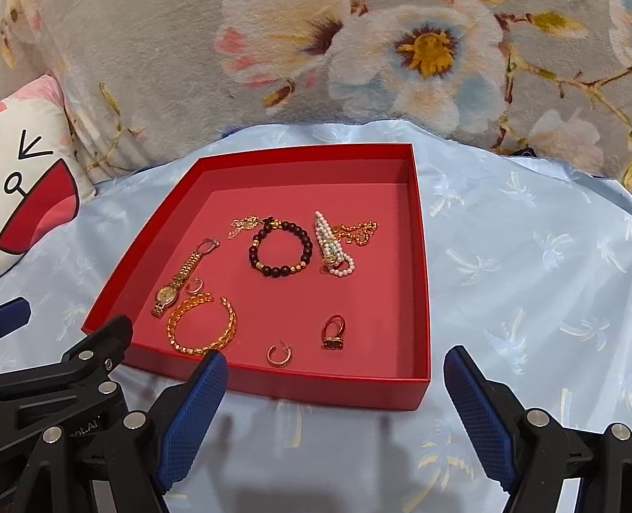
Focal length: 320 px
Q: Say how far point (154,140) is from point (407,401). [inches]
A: 20.3 in.
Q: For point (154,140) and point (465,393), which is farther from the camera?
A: Point (154,140).
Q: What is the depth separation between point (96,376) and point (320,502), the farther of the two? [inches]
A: 1.7 in.
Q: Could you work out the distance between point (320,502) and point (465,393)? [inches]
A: 4.6 in.
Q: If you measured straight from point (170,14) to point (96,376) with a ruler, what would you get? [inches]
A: 16.9 in.
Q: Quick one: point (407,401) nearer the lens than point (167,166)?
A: Yes.
